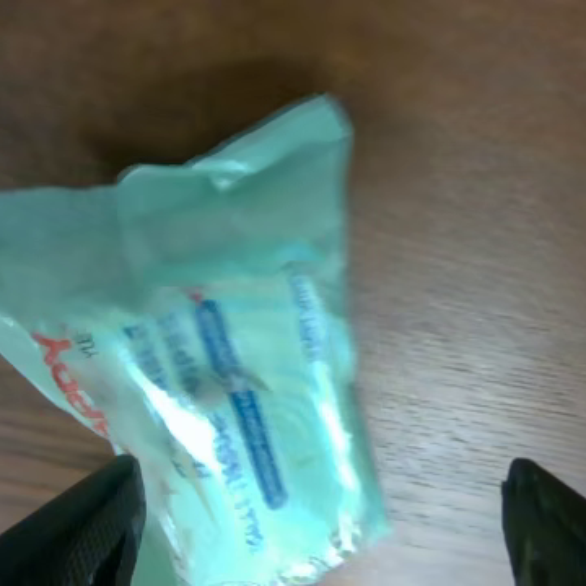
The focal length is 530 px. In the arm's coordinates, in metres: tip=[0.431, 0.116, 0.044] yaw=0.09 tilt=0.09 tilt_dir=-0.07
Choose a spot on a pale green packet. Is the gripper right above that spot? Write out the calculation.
Pale green packet: pixel (150, 285)
Going straight down, the gripper lands at: (304, 336)
Error right in the picture: about -0.031 m
Error up in the picture: about 0.030 m
Picture right, in the arm's axes = (cos(yaw), sin(yaw)) = (cos(0.09), sin(0.09)) = (0.996, 0.090)
Picture up, in the arm's axes = (-sin(yaw), cos(yaw)) = (-0.090, 0.996)
Move = error right * picture right + error up * picture up = -0.031 * (0.996, 0.090) + 0.030 * (-0.090, 0.996) = (-0.034, 0.027) m
Target = tip + move = (0.431, 0.116) + (-0.034, 0.027) = (0.397, 0.143) m
Length of the move = sqrt((-0.034)^2 + 0.027^2) = 0.043 m
Lined up (within 0.02 m)? 0.043 >= 0.02, so no
